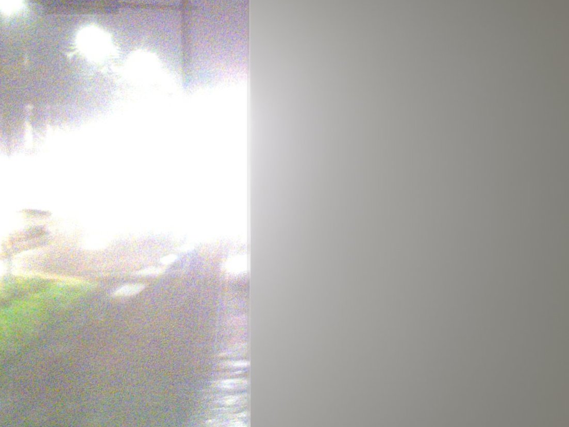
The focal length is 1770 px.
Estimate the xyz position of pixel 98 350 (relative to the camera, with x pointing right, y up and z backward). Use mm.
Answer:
(-1473, -1076, -14060)

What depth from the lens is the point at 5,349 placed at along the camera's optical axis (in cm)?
1261

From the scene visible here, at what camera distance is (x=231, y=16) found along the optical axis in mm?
41968

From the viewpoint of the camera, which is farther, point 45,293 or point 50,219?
point 50,219

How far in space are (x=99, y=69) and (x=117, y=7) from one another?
412cm

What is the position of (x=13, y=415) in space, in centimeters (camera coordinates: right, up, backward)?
(-165, -122, -1081)

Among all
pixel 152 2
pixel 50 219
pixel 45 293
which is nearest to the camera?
pixel 45 293

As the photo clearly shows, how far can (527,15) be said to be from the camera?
57.0 meters

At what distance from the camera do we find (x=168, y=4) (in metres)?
45.4

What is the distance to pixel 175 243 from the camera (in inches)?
1658

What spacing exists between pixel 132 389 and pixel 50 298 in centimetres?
437

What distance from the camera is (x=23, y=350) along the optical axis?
12761 mm

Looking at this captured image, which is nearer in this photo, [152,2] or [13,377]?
[13,377]

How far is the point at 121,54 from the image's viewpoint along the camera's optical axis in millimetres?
42052

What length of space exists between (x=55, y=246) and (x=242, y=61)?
2544 cm

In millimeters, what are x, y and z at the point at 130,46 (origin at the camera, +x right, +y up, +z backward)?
(-3666, 3934, -41992)

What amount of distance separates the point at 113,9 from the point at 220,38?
15.5ft

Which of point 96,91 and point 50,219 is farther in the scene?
point 96,91

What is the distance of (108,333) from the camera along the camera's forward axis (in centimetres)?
1569

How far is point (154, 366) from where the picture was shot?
1307 cm

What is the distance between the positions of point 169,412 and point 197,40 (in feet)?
104

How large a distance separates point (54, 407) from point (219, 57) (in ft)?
103

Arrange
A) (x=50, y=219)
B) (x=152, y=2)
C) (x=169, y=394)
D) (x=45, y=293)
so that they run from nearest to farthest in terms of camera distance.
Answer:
1. (x=169, y=394)
2. (x=45, y=293)
3. (x=50, y=219)
4. (x=152, y=2)
